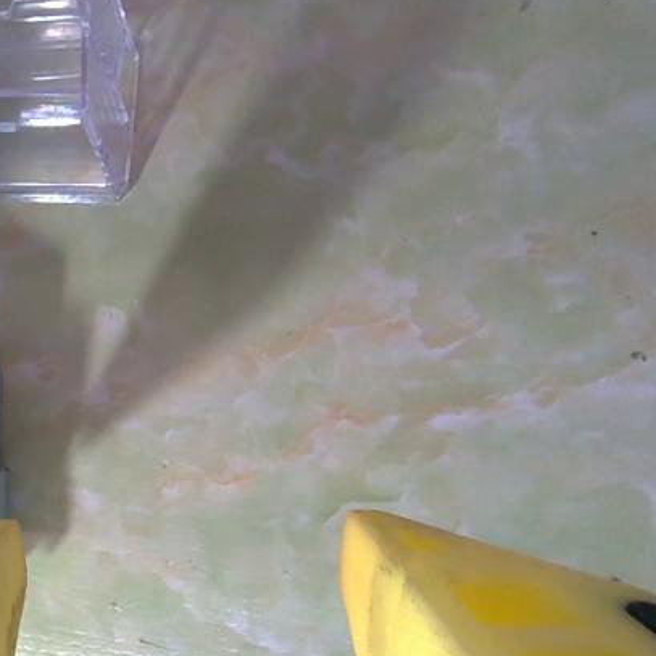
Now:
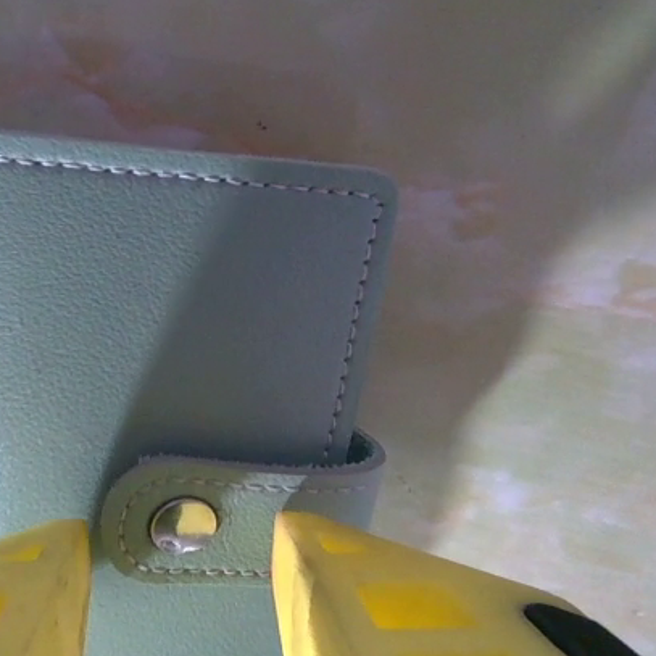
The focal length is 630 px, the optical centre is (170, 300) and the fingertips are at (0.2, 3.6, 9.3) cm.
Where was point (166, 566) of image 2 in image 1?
out of view
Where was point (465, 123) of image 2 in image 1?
[34, 335]
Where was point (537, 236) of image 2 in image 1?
[72, 375]
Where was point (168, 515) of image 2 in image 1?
out of view
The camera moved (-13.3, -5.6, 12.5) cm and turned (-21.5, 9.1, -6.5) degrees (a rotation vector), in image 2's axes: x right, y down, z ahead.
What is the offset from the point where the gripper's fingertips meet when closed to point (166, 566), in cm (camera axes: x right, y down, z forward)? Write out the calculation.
In image 1: out of view, so can't triangulate
Depth ≈ 9.2 cm
Right of the camera = (x − centre x) × depth / focal length = (166 − 170) × 9.2 / 630 = -0.1 cm
Down from the camera = (y − centre y) × depth / focal length = (566 − 300) × 9.2 / 630 = 3.9 cm
Offset = (right, down, depth) − fingertips = (-0.1, 3.9, 9.2) − (0.2, 3.6, 9.3) = (-0.3, 0.3, -0.1) cm
Between the fingers? yes
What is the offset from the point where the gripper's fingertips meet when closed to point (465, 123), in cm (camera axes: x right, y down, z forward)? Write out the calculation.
In image 1: (34, 335)
Lens distortion: small
With the camera's turn undone = (34, 335) rotated by (21.5, -9.1, 6.5) degrees = (-77, 63)
Shift in x = -77 − 465 = -542 px
Pixels from centre = -77 − 170 = -247 px
Depth = (focal length × move right − pixels from centre × move ahead) / shift = (630 × (-13.3) − (-247) × 12.5) / (-542) = (-8379 − (-3087.5)) / (-542) = -5291.5 / (-542) = 9.8 cm
Right of the camera = (x − centre x) × depth / focal length = (465 − 170) × 9.8 / 630 = 4.6 cm
Down from the camera = (y − centre y) × depth / focal length = (123 − 300) × 9.8 / 630 = -2.8 cm
Offset = (right, down, depth) − fingertips = (4.6, -2.8, 9.8) − (0.2, 3.6, 9.3) = (4.4, -6.4, 0.5) cm
Between the fingers? no
